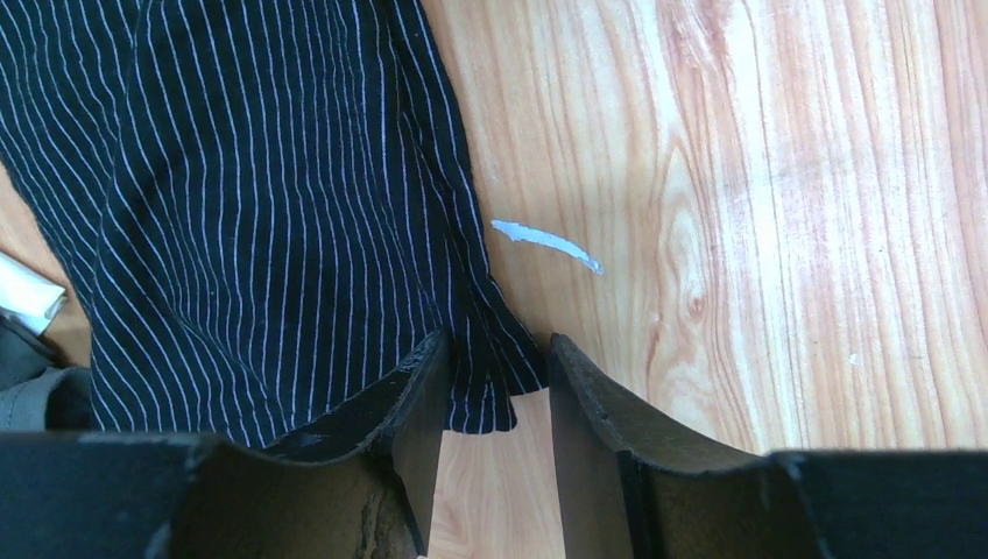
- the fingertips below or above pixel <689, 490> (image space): above
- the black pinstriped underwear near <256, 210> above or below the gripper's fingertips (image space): above
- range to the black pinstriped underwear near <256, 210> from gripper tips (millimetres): 84
